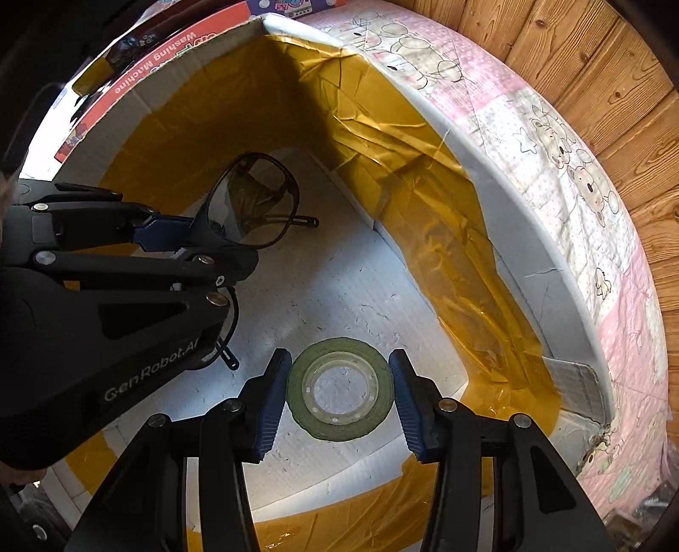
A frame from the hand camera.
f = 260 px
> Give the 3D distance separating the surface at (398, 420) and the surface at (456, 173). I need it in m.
Approximately 0.149 m.
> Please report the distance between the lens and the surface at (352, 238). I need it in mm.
Approximately 173 mm.
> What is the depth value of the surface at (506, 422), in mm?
Approximately 68 mm.
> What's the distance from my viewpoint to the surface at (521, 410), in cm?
Approximately 9.3 cm.
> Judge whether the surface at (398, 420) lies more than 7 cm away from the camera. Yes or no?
Yes.
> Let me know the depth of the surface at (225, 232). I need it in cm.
Approximately 13.4 cm.
